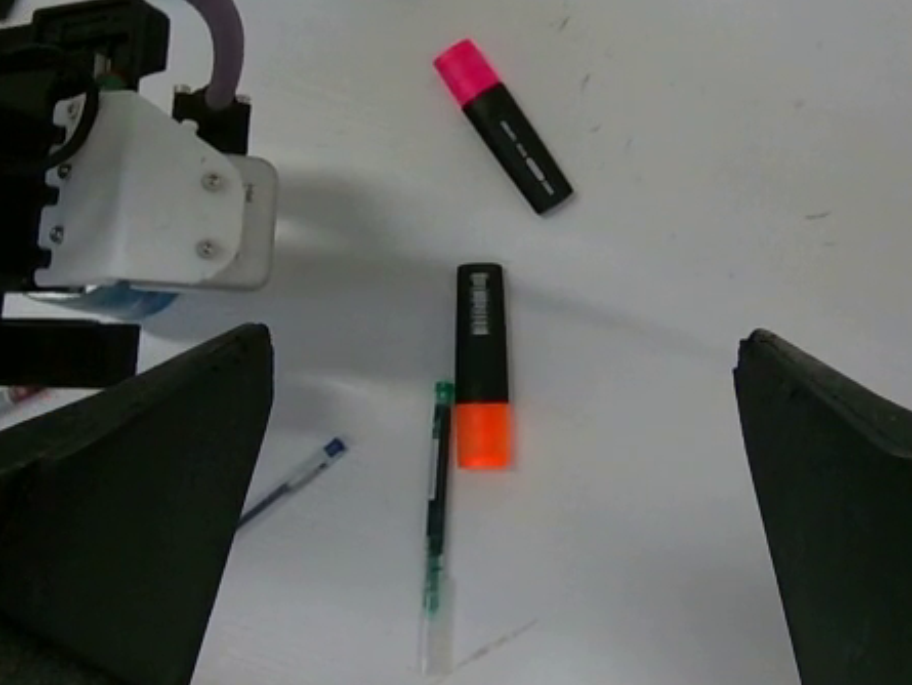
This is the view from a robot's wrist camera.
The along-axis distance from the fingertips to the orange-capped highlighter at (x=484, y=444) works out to 0.101 m.
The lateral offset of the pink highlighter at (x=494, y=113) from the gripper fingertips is 0.016 m to the left.
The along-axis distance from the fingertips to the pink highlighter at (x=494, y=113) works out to 0.253 m.
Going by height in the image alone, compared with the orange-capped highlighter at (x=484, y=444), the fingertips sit higher.
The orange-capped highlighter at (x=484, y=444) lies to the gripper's left.
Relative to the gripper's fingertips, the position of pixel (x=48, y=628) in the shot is lower.
